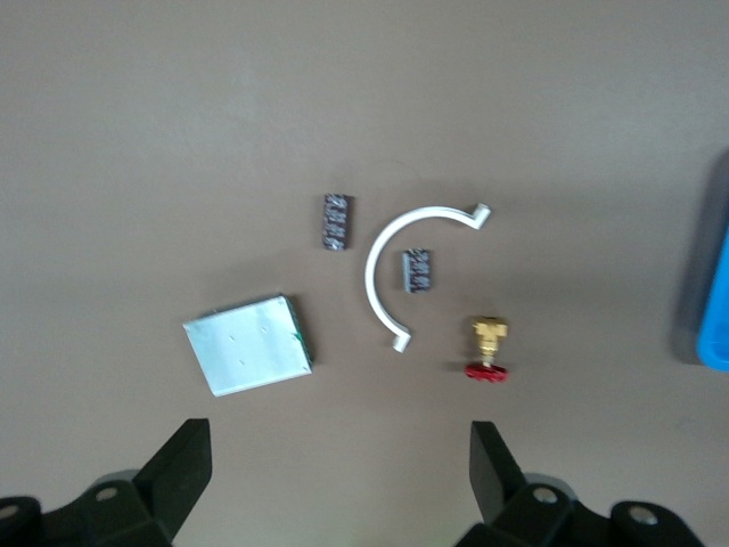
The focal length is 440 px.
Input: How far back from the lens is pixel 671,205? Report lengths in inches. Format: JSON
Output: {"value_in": 19.8}
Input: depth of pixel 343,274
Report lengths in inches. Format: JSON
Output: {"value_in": 21.3}
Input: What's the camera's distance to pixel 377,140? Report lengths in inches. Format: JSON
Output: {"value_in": 19.6}
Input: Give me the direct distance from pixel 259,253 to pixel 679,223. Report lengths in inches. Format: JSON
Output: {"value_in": 19.5}
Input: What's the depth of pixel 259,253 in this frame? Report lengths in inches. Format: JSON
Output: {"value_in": 21.2}
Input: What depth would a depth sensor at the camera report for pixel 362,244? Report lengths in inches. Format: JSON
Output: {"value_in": 20.9}
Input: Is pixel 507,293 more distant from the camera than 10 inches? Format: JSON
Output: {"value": true}
